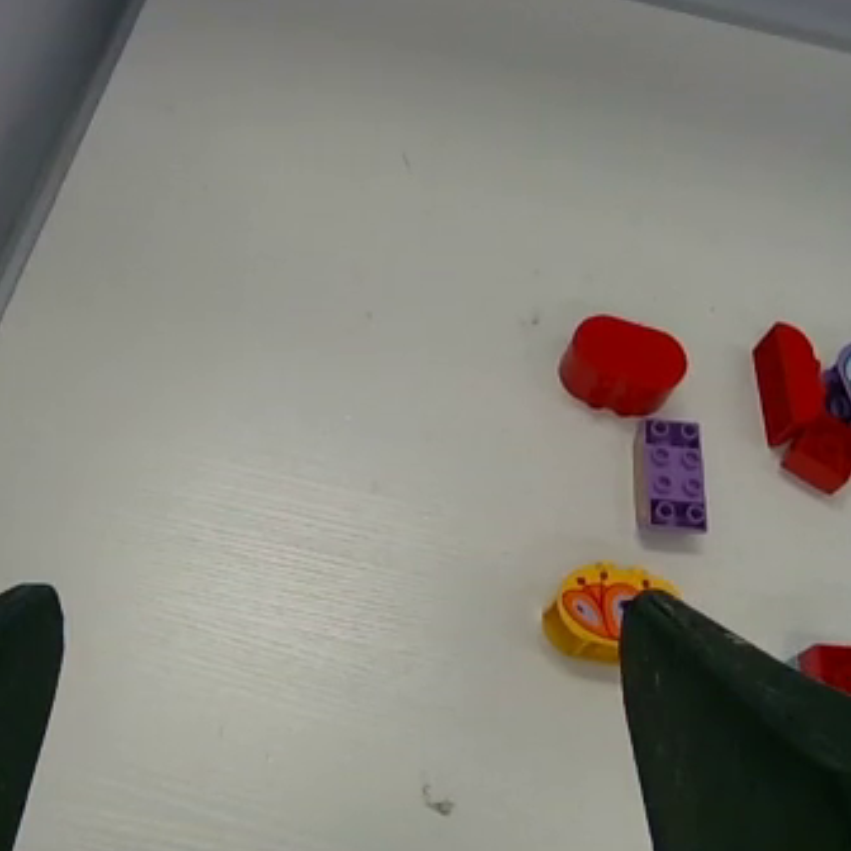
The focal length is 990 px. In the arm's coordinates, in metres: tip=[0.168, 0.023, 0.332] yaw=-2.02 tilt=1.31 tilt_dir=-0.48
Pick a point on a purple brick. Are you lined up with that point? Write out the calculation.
Purple brick: pixel (669, 472)
Spot straight below the gripper: (292, 829)
Gap right in the image ~ 0.188 m
Gap up in the image ~ 0.176 m
Image right, in the arm's axes = (cos(yaw), sin(yaw)) = (cos(-2.02), sin(-2.02)) = (-0.434, -0.901)
Image up, in the arm's axes = (-sin(yaw), cos(yaw)) = (0.901, -0.434)
Move = gap right * image right + gap up * image up = 0.188 * (-0.434, -0.901) + 0.176 * (0.901, -0.434) = (0.077, -0.246) m
Goal = tip + move = (0.168, 0.023) + (0.077, -0.246) = (0.245, -0.223) m
Length of the move = sqrt(0.077**2 + (-0.246)**2) = 0.258 m
Lined up (within 0.02 m)? 0.258 >= 0.02, so no
